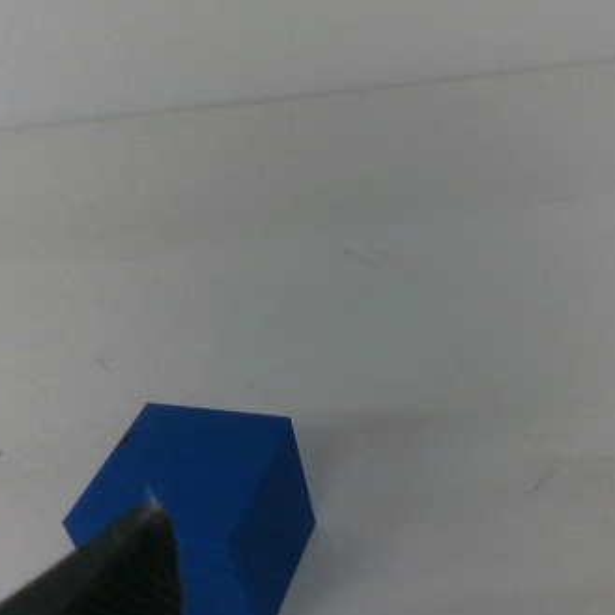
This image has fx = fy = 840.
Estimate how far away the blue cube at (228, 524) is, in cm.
25.9
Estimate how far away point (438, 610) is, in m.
0.253
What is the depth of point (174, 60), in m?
0.583
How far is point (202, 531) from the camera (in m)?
0.222
